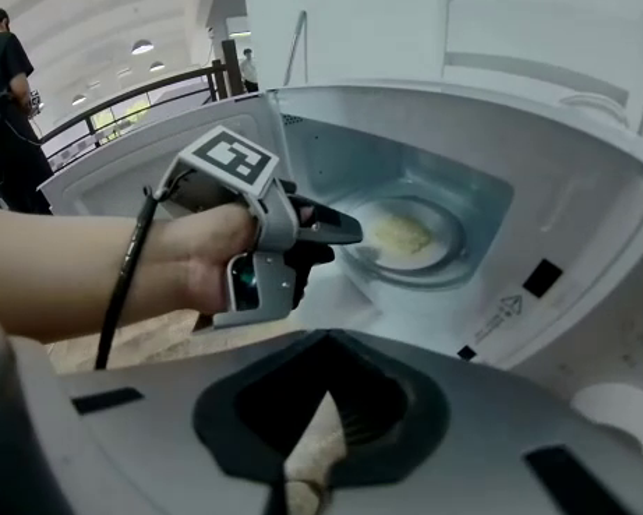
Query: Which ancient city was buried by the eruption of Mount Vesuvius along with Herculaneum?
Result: Pompeii was buried along with Herculaneum.
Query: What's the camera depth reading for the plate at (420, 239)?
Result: 11.3 inches.
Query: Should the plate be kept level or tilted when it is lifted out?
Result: Level
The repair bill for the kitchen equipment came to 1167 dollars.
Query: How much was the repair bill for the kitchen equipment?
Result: The repair bill was 1167 dollars.
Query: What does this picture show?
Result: An arm with a metal gripper device on the hand reaches toward an open microwave-like appliance that has a plate of food inside, with people in the background.
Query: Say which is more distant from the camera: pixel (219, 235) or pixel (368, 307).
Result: Pixel (368, 307).
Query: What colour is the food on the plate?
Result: The food is pale yellow.
